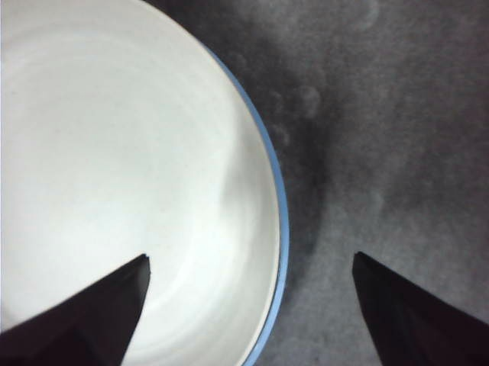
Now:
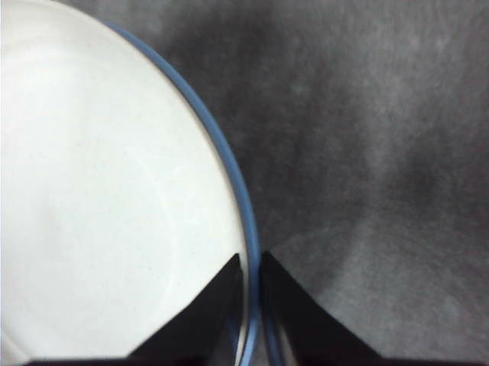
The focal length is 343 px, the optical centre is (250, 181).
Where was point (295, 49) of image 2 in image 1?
out of view
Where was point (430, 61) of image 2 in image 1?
out of view
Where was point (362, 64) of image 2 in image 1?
out of view
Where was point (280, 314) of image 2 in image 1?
on the gripper
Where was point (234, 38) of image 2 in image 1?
out of view
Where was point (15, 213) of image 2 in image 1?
out of view
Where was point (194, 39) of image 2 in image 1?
out of view
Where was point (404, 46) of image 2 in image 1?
out of view
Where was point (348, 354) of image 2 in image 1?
on the gripper
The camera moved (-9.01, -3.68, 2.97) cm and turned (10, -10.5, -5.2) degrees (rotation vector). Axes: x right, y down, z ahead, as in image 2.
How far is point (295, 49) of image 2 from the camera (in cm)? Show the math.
Same point in image 1: out of view, so can't triangulate
Depth ≈ 19.6 cm
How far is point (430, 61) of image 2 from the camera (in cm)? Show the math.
Same point in image 1: out of view, so can't triangulate
Depth ≈ 16.3 cm
